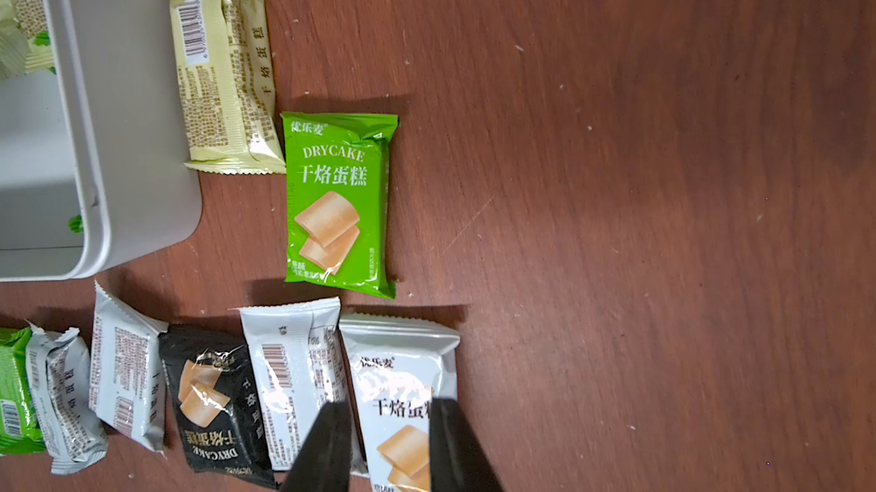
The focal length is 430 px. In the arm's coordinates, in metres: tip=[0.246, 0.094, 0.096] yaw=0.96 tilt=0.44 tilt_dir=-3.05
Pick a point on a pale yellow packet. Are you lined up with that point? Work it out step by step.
Pale yellow packet: at (227, 74)
Where the gripper would land: (460, 288)
Error right in the image: about -0.097 m
Error up in the image: about 0.081 m
Image right, in the arm's axes = (cos(yaw), sin(yaw)) = (cos(0.96), sin(0.96)) = (0.574, 0.819)
Image up, in the arm's axes = (-sin(yaw), cos(yaw)) = (-0.819, 0.574)
Move = error right * image right + error up * image up = -0.097 * (0.574, 0.819) + 0.081 * (-0.819, 0.574) = (-0.122, -0.033) m
Goal = tip + move = (0.246, 0.094) + (-0.122, -0.033) = (0.124, 0.061) m
Length of the move = sqrt((-0.122)^2 + (-0.033)^2) = 0.126 m
Lined up (within 0.02 m)? 0.126 >= 0.02, so no
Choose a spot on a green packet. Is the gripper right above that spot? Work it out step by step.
Green packet: at (338, 198)
Where the gripper would land: (460, 288)
Error right in the image: about -0.048 m
Error up in the image: about 0.035 m
Image right, in the arm's axes = (cos(yaw), sin(yaw)) = (cos(0.96), sin(0.96)) = (0.574, 0.819)
Image up, in the arm's axes = (-sin(yaw), cos(yaw)) = (-0.819, 0.574)
Move = error right * image right + error up * image up = -0.048 * (0.574, 0.819) + 0.035 * (-0.819, 0.574) = (-0.056, -0.019) m
Goal = tip + move = (0.246, 0.094) + (-0.056, -0.019) = (0.190, 0.075) m
Length of the move = sqrt((-0.056)^2 + (-0.019)^2) = 0.059 m
Lined up (within 0.02 m)? 0.059 >= 0.02, so no
